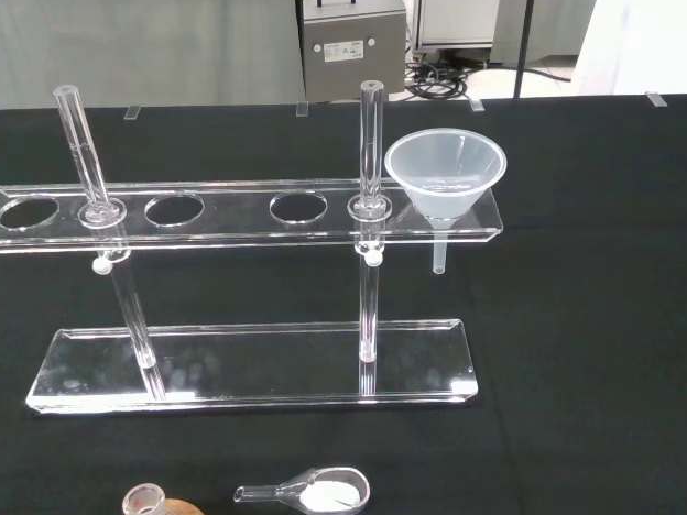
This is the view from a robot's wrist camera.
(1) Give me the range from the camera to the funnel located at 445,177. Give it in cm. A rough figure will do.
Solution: The funnel located at 445,177 sits about 53 cm away.
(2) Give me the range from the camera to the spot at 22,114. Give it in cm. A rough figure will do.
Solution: The spot at 22,114 sits about 101 cm away.
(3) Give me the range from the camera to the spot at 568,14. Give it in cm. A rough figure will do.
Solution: The spot at 568,14 sits about 223 cm away.
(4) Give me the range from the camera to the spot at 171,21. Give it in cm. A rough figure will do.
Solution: The spot at 171,21 sits about 150 cm away.
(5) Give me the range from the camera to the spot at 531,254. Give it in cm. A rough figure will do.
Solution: The spot at 531,254 sits about 77 cm away.
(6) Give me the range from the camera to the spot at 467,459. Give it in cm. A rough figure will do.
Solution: The spot at 467,459 sits about 56 cm away.
